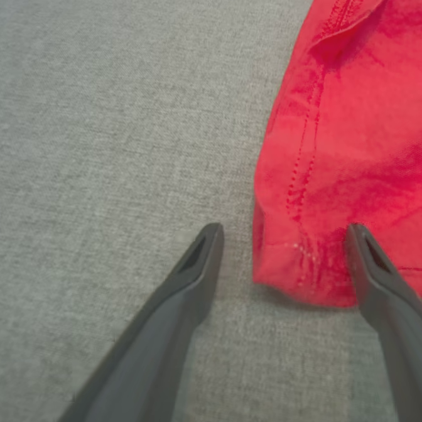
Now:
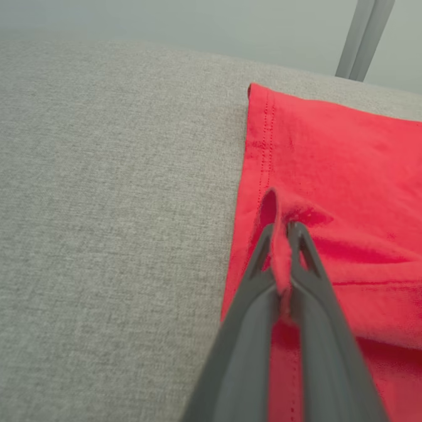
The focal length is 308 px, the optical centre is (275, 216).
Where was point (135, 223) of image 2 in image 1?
[227, 87]
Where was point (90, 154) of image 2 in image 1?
[176, 27]
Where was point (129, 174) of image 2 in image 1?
[217, 45]
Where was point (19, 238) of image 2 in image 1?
[113, 93]
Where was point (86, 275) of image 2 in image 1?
[181, 128]
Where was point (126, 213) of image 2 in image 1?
[217, 77]
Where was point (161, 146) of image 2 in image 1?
[248, 23]
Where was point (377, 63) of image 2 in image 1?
out of view
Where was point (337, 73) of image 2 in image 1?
out of view
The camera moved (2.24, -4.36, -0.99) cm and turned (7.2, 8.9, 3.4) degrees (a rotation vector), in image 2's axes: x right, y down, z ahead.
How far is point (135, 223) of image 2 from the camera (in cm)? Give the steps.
Match in image 1: (227, 87)
Lens distortion: small
Without the rotation = (227, 87) rotated by (-7.2, -8.9, -3.4) degrees = (173, 131)
Shift in y = 131 - 223 = -92 px
Pixels from centre = 131 - 216 = -85 px
Depth = (focal length × move down - pixels from centre × move ahead) / shift = (308 × (-4.36) - (-85) × (-0.99)) / (-92) = (-1342.88 - 84.15) / (-92) = -1427.03 / (-92) = 15.5 cm
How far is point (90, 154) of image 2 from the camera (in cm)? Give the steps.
Match in image 1: (176, 27)
Lens distortion: small
Without the rotation = (176, 27) rotated by (-7.2, -8.9, -3.4) degrees = (119, 74)
Shift in y = 74 - 154 = -80 px
Pixels from centre = 74 - 216 = -142 px
Depth = (focal length × move down - pixels from centre × move ahead) / shift = (308 × (-4.36) - (-142) × (-0.99)) / (-80) = (-1342.88 - 140.58) / (-80) = -1483.46 / (-80) = 18.5 cm
